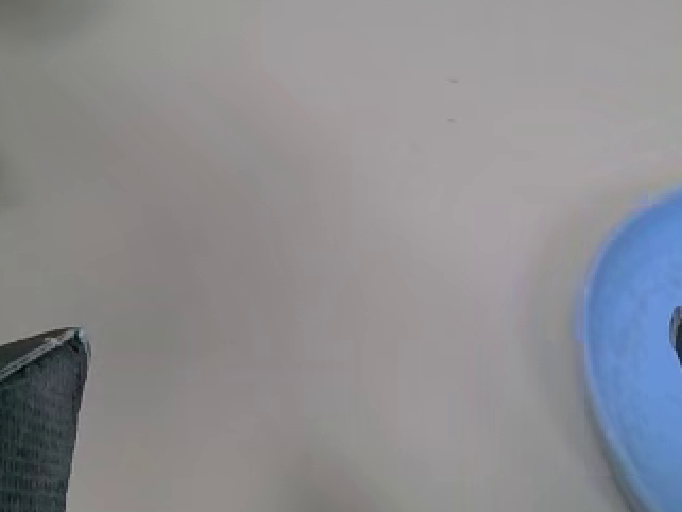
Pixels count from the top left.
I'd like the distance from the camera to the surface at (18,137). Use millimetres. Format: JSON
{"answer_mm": 298}
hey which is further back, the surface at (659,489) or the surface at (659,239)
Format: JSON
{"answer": "surface at (659,239)"}
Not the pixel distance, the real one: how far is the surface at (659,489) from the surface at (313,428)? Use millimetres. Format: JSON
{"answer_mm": 82}
